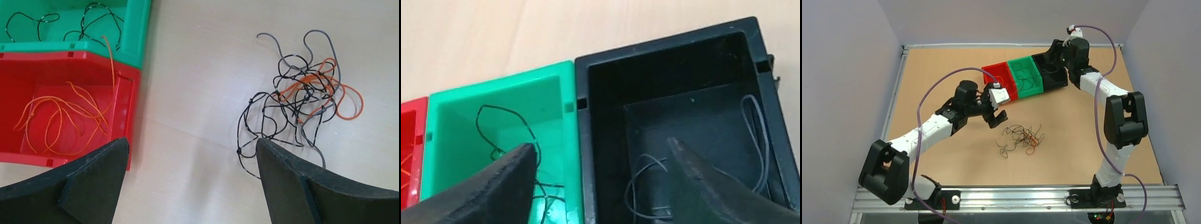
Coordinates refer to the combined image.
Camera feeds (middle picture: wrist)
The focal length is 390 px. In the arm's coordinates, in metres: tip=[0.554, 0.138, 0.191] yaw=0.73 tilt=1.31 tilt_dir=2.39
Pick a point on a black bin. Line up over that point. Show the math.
Black bin: at (672, 47)
Spot straight below the gripper: (677, 208)
Gap right in the picture ≈ 0.019 m
Gap up in the picture ≈ 0.084 m
Picture right, in the arm's axes = (cos(yaw), sin(yaw)) = (cos(0.73), sin(0.73)) = (0.745, 0.667)
Picture up, in the arm's axes = (-sin(yaw), cos(yaw)) = (-0.667, 0.745)
Move = gap right × picture right + gap up × picture up = 0.019 × (0.745, 0.667) + 0.084 × (-0.667, 0.745) = (-0.042, 0.075) m
Goal = tip + move = (0.554, 0.138) + (-0.042, 0.075) = (0.512, 0.213) m
Length of the move = √((-0.042)² + 0.075²) = 0.086 m
Lined up before moving (within 0.02 m)? 0.086 ≥ 0.02, so no
